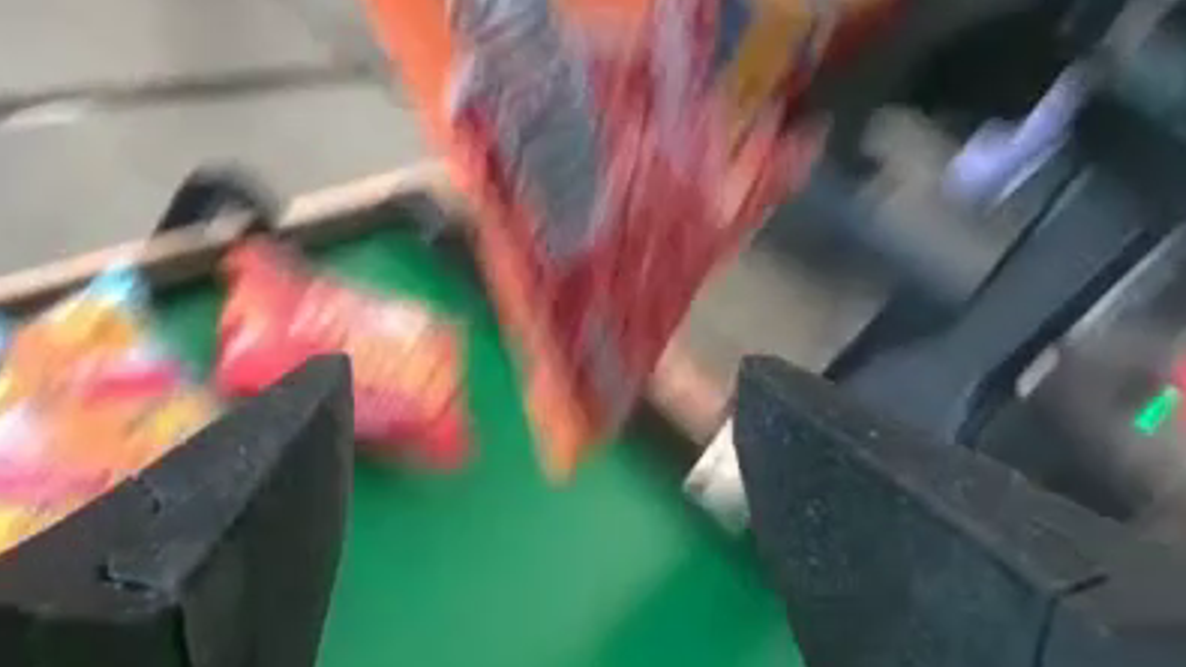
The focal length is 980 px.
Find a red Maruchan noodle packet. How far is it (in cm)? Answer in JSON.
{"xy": [301, 316], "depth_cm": 53.7}
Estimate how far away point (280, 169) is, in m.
2.452
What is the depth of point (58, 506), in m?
0.329
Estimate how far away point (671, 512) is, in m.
0.632
